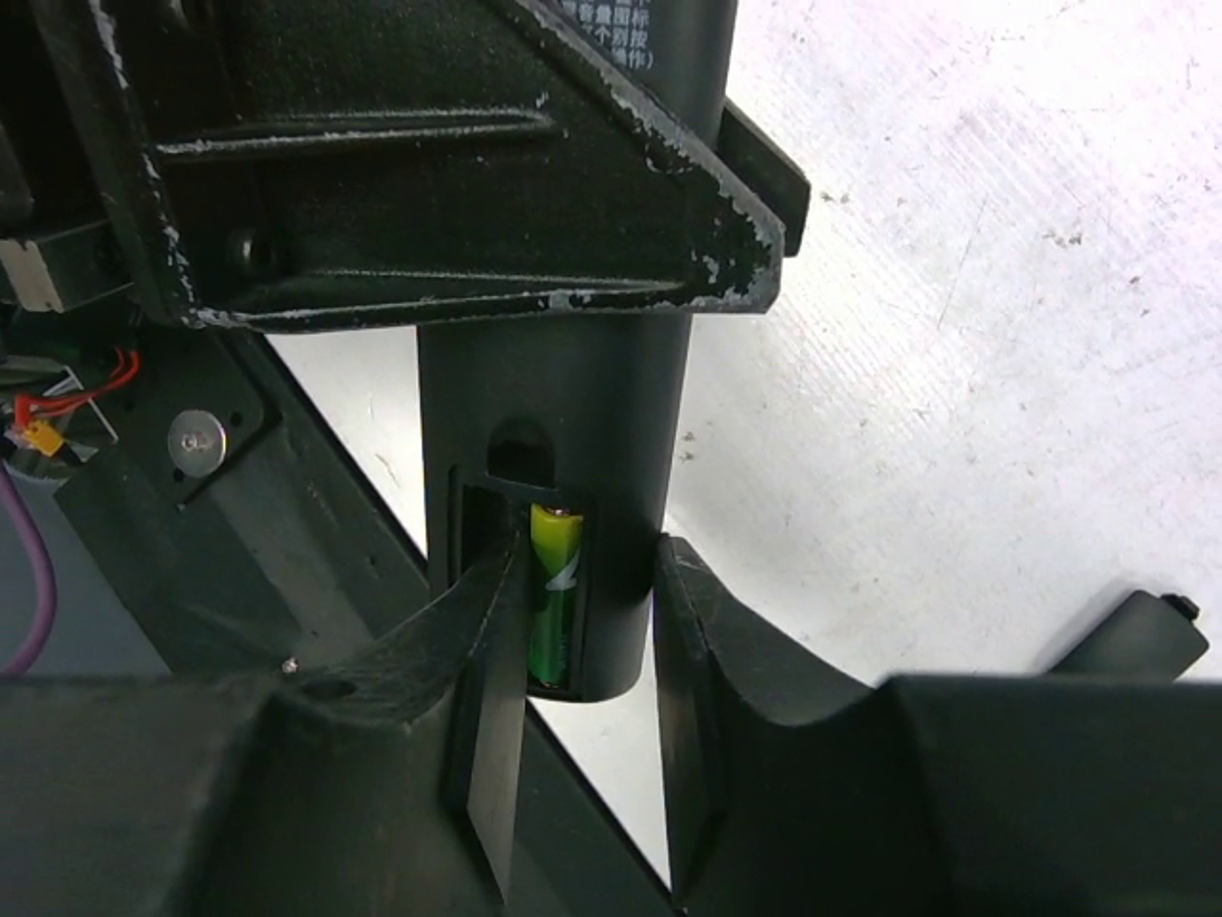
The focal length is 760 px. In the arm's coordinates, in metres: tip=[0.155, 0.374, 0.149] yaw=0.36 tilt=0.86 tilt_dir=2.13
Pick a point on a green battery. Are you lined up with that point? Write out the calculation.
Green battery: at (554, 526)
Where the gripper would land, going straight down: (592, 550)
Error right in the picture ≈ -0.003 m
Error up in the picture ≈ 0.007 m
Picture right, in the arm's axes = (cos(yaw), sin(yaw)) = (cos(0.36), sin(0.36)) = (0.936, 0.352)
Picture up, in the arm's axes = (-sin(yaw), cos(yaw)) = (-0.352, 0.936)
Move = error right × picture right + error up × picture up = -0.003 × (0.936, 0.352) + 0.007 × (-0.352, 0.936) = (-0.005, 0.005) m
Target = tip + move = (0.155, 0.374) + (-0.005, 0.005) = (0.150, 0.379) m
Distance to move = √((-0.005)² + 0.005²) = 0.007 m
Lined up (within 0.02 m)? 0.007 < 0.02, so yes
